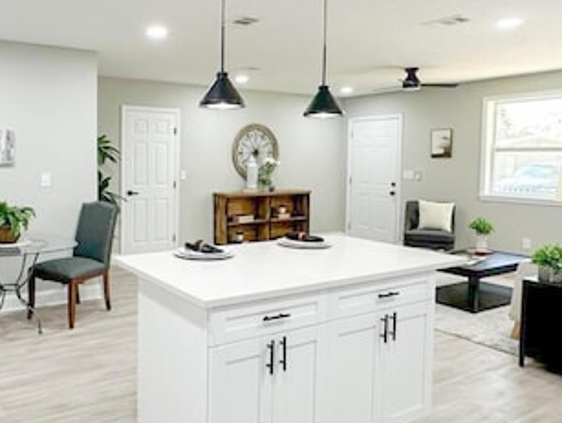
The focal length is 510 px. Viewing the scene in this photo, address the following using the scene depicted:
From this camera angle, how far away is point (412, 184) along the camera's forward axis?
27.2ft

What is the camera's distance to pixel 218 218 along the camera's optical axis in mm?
7490

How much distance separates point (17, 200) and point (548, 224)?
6.08 m

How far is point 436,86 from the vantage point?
780 cm

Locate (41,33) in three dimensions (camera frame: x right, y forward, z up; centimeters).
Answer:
(-202, 393, 151)

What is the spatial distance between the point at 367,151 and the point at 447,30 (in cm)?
436

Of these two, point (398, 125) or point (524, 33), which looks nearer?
point (524, 33)

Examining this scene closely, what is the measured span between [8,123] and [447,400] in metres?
3.97

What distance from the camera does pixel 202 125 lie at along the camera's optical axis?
7.33 meters

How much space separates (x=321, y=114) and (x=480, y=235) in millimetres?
3699

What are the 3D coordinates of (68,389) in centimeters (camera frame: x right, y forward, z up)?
(-133, 305, -110)

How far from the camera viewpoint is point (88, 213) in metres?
4.57

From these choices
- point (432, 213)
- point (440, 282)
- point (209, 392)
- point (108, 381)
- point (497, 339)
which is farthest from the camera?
point (432, 213)

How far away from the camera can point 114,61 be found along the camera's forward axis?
5.25 metres

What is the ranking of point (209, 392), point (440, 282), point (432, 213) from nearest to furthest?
1. point (209, 392)
2. point (440, 282)
3. point (432, 213)

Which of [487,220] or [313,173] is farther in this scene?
[313,173]

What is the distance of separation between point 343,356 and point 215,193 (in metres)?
5.24

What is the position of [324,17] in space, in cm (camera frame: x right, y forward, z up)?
(30, 390, 146)

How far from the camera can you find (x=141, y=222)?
6.80m

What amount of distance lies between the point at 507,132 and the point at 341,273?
570 centimetres

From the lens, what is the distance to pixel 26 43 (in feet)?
13.8

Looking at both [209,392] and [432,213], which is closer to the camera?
[209,392]

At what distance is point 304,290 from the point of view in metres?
2.23
